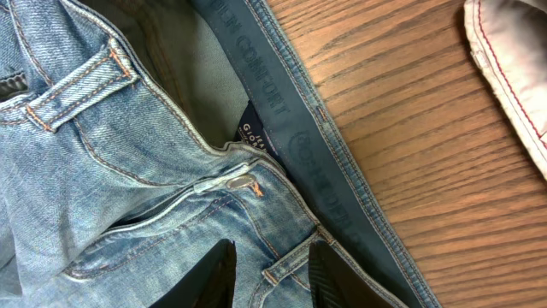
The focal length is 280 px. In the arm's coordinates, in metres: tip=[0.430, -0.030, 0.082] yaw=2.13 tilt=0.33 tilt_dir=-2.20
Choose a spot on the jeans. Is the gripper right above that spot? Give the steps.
Jeans: at (158, 204)
Where the gripper would land: (288, 191)
Gap right in the image ≈ -0.087 m
Gap up in the image ≈ -0.011 m
Image right, in the arm's axes = (cos(yaw), sin(yaw)) = (cos(2.13), sin(2.13)) = (-0.531, 0.848)
Image up, in the arm's axes = (-sin(yaw), cos(yaw)) = (-0.848, -0.531)
Move = gap right × image right + gap up × image up = -0.087 × (-0.531, 0.848) + (-0.011) × (-0.848, -0.531) = (0.056, -0.068) m
Target = tip + move = (0.430, -0.030) + (0.056, -0.068) = (0.486, -0.098) m
Distance to move = √(0.056² + (-0.068)²) = 0.088 m
Lined up (within 0.02 m)? 0.088 ≥ 0.02, so no
